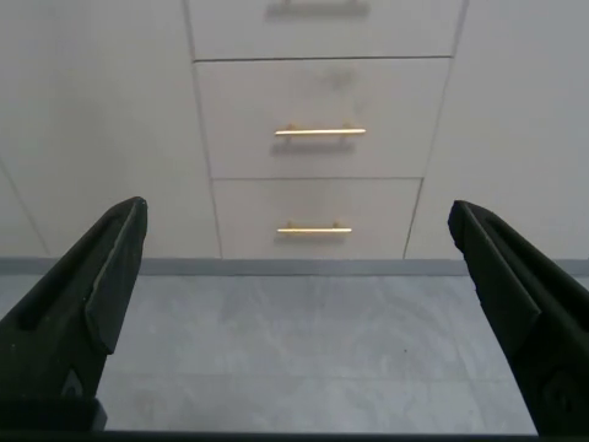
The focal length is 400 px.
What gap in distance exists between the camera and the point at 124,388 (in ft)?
2.462

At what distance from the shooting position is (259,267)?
969mm

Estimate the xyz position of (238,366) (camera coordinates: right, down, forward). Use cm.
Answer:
(-11.1, 28.9, 79.2)

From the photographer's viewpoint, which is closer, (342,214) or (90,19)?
(90,19)

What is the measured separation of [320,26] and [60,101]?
455mm

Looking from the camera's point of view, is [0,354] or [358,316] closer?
[0,354]

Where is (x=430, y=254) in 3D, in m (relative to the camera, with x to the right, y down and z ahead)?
(0.314, 0.079, 0.952)

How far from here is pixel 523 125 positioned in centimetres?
74.4

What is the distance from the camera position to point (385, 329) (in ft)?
2.861

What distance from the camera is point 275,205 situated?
830 mm

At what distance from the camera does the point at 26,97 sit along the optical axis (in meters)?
0.664

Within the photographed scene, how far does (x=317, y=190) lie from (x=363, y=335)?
1.059 ft

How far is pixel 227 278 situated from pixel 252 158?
33.9 centimetres

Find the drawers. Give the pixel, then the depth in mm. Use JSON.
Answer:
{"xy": [319, 116], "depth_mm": 707}

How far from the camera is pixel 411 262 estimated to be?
1.005 meters

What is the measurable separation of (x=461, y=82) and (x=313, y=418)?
63.9 cm

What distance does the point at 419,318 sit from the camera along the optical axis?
2.940 ft

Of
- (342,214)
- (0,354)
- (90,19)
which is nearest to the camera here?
(0,354)
